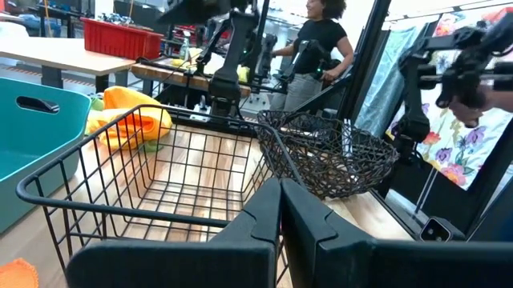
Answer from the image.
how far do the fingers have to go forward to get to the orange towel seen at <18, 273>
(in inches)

2.6

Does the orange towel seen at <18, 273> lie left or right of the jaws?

left

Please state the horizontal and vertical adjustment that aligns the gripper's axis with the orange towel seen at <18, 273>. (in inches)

left 8.2 / down 4.6

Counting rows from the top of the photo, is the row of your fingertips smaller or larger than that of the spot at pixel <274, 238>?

smaller

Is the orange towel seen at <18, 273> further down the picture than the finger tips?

yes

